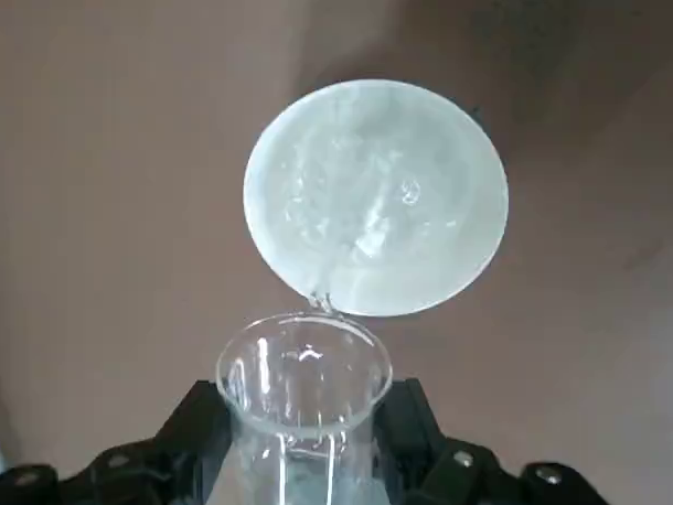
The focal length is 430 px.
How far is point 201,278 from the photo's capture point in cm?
28.9

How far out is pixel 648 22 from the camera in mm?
176

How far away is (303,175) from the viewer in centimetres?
20.2

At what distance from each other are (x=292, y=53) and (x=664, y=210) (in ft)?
0.66

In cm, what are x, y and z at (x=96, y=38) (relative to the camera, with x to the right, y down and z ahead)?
(-11.9, -10.7, 21.1)

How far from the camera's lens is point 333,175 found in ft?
0.66

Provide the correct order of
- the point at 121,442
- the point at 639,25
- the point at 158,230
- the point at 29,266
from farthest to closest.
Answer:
the point at 121,442, the point at 29,266, the point at 158,230, the point at 639,25

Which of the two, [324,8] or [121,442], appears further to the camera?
[121,442]

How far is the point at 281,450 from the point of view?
0.392 ft

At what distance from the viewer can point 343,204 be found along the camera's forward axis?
0.21m

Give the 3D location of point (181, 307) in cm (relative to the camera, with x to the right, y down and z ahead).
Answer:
(-11.2, 4.0, 30.7)

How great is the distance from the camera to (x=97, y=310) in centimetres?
32.3

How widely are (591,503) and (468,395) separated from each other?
240 mm

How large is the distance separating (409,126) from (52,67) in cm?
19.0

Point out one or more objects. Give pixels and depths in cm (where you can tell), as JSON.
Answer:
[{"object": "white bowl", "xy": [376, 200], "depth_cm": 20.6}, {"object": "clear measuring cup", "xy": [307, 415]}]

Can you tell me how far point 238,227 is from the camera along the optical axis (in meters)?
0.26

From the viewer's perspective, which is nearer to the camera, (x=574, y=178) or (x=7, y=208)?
(x=574, y=178)

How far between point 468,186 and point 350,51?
8.3 cm
